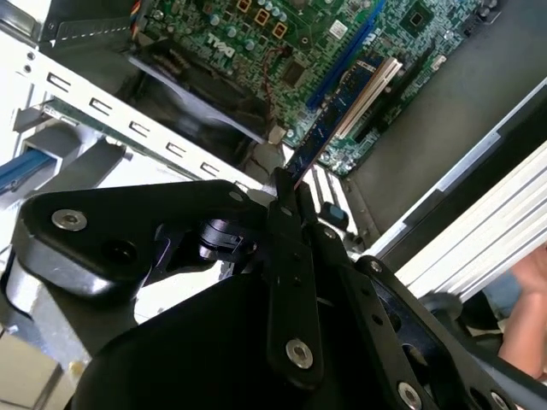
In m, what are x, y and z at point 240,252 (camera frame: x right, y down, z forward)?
(-0.010, 0.015, 0.108)

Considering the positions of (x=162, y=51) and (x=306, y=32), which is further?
(x=306, y=32)

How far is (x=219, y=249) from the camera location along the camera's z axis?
10.5cm

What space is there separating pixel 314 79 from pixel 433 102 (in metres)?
0.111

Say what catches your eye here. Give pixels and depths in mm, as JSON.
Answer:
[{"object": "ram", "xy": [309, 141], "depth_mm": 153}]

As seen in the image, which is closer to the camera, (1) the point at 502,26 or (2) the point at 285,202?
(2) the point at 285,202

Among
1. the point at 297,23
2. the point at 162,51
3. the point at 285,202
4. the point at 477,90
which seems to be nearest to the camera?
the point at 285,202

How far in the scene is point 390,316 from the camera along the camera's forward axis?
0.103 metres

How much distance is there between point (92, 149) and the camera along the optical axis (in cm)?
34.3

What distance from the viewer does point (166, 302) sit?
1.607 feet

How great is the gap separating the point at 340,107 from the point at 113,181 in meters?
0.318

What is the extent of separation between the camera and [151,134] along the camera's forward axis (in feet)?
0.612

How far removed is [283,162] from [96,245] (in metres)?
0.239

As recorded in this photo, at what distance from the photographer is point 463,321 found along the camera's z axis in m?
1.129

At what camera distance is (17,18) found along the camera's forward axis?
0.554 feet

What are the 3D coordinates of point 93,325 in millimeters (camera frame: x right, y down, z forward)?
(-34, 23, 64)

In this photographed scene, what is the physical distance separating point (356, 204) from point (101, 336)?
0.290 m

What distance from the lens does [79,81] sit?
0.172 meters
